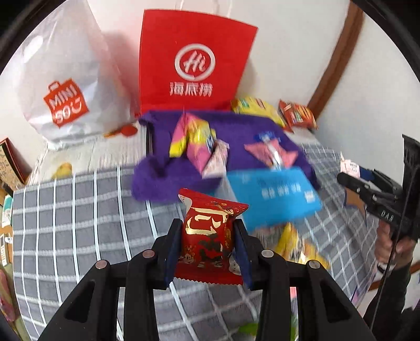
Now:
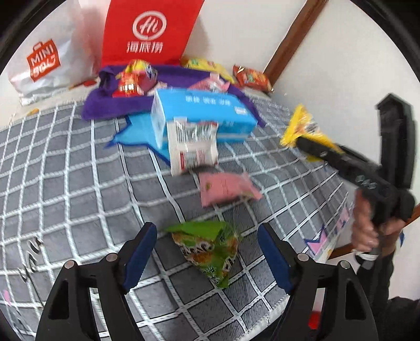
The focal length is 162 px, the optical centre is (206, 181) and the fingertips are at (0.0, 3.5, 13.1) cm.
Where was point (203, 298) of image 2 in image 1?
out of view
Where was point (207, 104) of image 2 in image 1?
[282, 196]
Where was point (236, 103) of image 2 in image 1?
[305, 186]
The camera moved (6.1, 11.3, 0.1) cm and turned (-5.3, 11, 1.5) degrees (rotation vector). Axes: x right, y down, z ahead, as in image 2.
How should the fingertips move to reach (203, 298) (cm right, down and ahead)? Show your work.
Match in image 1: out of view, so can't triangulate
Depth ≈ 12.9 cm
Right of the camera ≈ -0.3 cm
Down from the camera ≈ 11.5 cm
From the fingertips = (right, down, depth) - fingertips = (-0.3, 11.5, 12.9) - (0.0, 3.5, 13.1) = (-0.3, 8.0, -0.2) cm
Is that point where the fingertips would close? no
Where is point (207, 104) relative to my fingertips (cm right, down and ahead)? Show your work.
Match in image 1: (282, 196)
Lens distortion: too large to triangulate
Depth ≈ 21.8 cm
Right of the camera ≈ 0.1 cm
Down from the camera ≈ -11.3 cm
From the fingertips = (right, down, depth) - fingertips = (0.1, -11.3, 21.8) - (0.0, 3.5, 13.1) = (0.1, -14.8, 8.7) cm
Is that point where the fingertips would close? no
